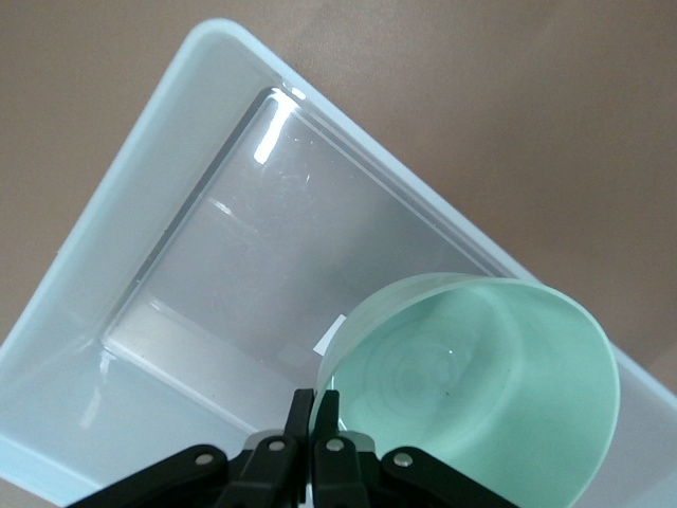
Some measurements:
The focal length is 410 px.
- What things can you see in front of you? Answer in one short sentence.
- I can see a pale green cup-like container, a translucent white plastic bin, a small white piece of something, a brown surface and my gripper.
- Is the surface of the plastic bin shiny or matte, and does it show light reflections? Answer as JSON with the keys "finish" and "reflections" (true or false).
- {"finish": "shiny", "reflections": true}
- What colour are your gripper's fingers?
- Black
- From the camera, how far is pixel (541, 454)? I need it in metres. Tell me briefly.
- From the lens, pixel (541, 454) is about 0.178 m away.
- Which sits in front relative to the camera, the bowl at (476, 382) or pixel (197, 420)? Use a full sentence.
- In the depth comparison of the bowl at (476, 382) and pixel (197, 420), the closer one is the bowl at (476, 382).
